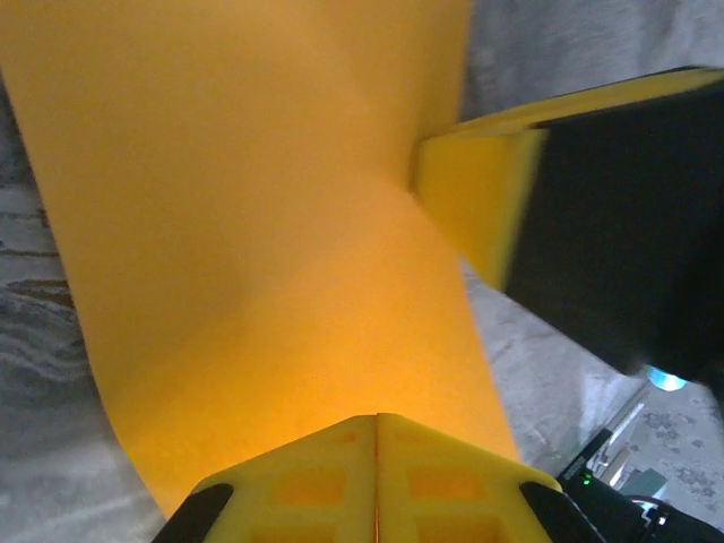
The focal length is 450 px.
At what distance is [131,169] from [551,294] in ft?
0.27

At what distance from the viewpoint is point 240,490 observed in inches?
2.43

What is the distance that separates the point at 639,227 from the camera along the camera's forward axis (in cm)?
7.9

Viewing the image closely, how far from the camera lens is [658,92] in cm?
7.9

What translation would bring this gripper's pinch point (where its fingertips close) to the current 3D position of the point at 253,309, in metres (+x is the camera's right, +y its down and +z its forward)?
(-0.026, -0.027, 0.004)

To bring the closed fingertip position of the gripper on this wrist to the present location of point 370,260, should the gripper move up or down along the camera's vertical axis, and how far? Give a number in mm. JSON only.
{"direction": "up", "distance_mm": 38}

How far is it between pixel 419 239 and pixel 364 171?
3.2cm

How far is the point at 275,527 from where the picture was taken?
57 mm

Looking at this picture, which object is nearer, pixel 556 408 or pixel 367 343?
pixel 367 343

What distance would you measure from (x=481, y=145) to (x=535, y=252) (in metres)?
0.03

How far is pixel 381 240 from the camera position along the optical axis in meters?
0.12

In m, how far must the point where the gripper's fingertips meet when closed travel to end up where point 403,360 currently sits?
0.06

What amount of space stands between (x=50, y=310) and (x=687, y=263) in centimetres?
10.8

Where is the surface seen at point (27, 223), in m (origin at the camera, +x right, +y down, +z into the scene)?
(-0.049, -0.007, 0.063)

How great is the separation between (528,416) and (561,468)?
183mm

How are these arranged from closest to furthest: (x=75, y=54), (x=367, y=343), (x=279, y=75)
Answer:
(x=75, y=54), (x=279, y=75), (x=367, y=343)

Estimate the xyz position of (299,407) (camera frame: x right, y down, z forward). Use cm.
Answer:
(-1.8, 3.6, 11.9)

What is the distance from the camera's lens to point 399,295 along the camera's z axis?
0.13 metres

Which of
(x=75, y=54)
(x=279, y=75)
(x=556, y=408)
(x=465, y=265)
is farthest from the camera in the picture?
(x=556, y=408)

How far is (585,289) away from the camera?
88 mm

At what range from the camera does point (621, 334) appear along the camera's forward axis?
89 mm

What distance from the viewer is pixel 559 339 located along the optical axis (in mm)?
258

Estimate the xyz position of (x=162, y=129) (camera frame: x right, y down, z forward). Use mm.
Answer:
(-33, -23, 71)

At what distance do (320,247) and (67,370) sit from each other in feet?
0.18

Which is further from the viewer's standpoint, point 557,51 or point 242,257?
point 557,51

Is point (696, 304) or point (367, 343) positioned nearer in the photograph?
point (696, 304)

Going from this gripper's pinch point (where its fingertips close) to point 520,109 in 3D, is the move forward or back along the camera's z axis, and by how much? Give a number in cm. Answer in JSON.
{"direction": "forward", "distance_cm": 2.3}
